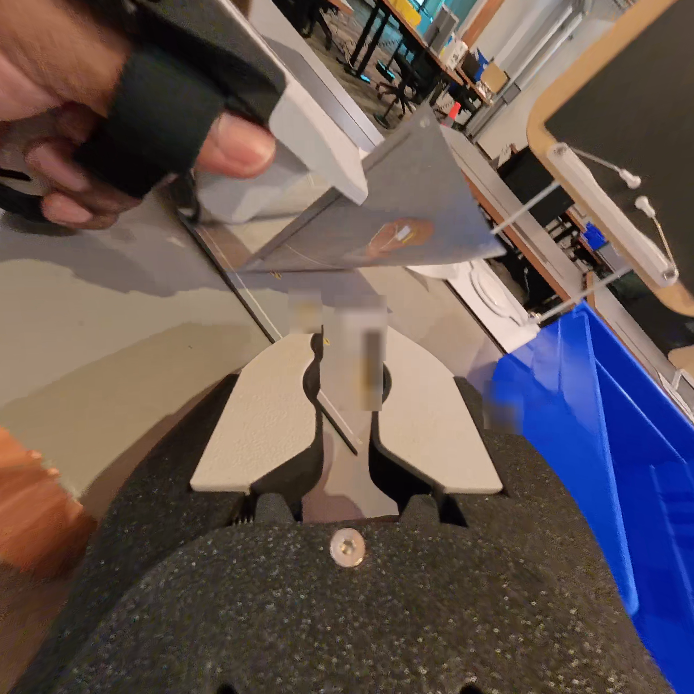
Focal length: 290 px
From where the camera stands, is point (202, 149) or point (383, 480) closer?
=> point (383, 480)
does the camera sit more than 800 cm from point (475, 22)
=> no
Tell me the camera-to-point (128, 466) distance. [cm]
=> 12.1
